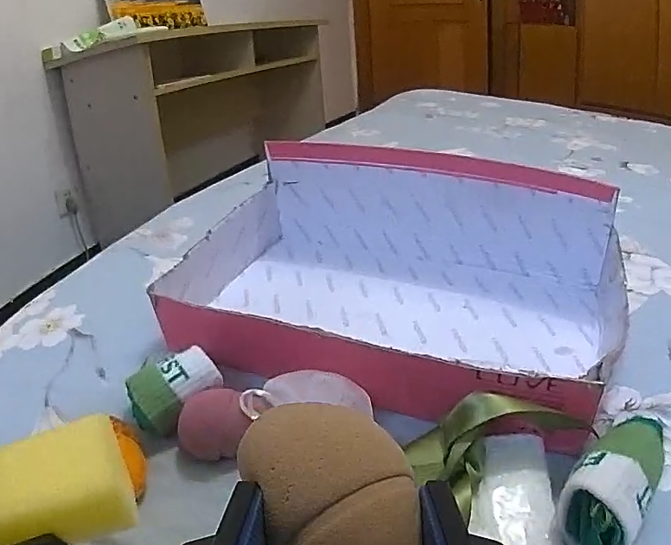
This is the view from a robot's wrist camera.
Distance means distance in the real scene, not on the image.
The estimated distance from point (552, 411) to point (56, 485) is 21 cm.
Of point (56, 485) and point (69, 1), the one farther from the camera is point (69, 1).
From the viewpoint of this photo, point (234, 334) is 31 cm away.
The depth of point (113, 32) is 142 cm.
